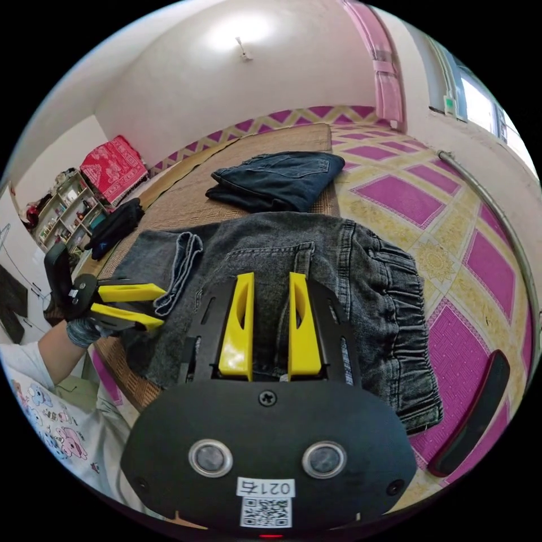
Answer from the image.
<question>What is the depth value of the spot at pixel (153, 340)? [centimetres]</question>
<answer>23.4</answer>
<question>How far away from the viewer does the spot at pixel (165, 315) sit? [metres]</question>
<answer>0.256</answer>
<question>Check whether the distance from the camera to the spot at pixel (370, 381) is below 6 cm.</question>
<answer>No</answer>
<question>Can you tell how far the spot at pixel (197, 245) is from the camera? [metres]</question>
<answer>0.320</answer>
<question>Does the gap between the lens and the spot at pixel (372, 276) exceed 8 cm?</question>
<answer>Yes</answer>
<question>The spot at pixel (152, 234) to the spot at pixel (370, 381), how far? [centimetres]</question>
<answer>68.6</answer>
